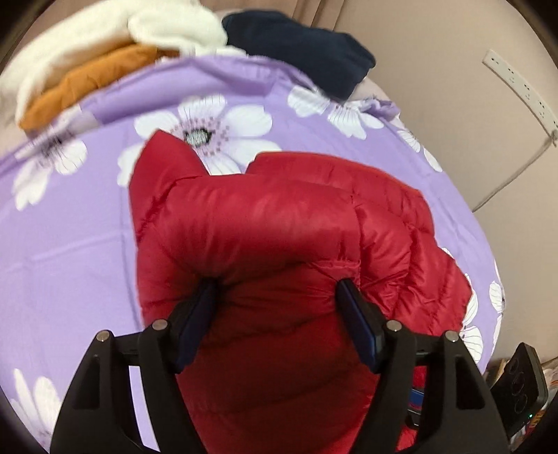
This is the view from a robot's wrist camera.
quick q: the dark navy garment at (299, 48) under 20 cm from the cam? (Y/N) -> N.
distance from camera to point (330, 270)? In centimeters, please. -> 11.8 cm.
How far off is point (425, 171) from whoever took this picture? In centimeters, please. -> 37.2 cm.
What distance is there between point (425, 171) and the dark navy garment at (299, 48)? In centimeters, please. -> 36.4 cm.
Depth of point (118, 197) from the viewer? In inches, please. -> 8.0 in.
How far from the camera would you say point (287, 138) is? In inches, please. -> 12.1 in.
